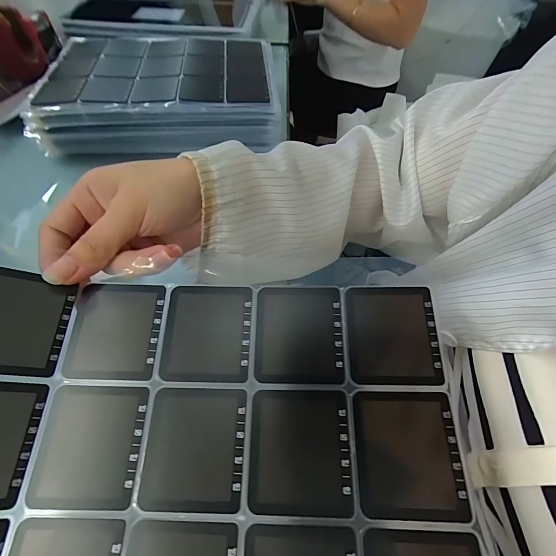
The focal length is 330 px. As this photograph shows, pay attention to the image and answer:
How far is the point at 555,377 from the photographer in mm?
198

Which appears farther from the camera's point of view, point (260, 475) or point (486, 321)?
point (486, 321)

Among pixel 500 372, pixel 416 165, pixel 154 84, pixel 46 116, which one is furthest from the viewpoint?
pixel 154 84

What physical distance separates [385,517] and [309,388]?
66 millimetres

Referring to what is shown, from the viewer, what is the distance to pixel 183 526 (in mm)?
152

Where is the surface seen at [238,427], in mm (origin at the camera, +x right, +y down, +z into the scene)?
(-21, 78, 170)

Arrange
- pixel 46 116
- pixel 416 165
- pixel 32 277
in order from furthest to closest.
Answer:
pixel 46 116
pixel 416 165
pixel 32 277

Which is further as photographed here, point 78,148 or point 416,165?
point 78,148

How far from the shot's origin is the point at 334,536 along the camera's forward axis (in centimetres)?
14.8

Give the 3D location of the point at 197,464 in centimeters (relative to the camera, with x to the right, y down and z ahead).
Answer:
(-4.1, 9.4, 16.3)

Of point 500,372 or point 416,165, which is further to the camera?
point 416,165

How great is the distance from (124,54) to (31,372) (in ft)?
1.448

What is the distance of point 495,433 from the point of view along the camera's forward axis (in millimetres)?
228

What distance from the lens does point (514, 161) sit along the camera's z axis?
8.64 inches

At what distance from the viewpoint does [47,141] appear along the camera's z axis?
14.75 inches

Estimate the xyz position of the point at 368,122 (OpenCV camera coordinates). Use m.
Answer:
(0.246, -0.422, 0.884)

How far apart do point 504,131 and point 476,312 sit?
0.435 ft

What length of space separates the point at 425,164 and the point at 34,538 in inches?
13.94

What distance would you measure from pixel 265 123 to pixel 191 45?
197 mm

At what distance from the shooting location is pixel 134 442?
0.549ft

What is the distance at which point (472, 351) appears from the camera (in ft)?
0.839

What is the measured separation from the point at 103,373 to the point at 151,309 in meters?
0.043

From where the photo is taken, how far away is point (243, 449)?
16.6 centimetres
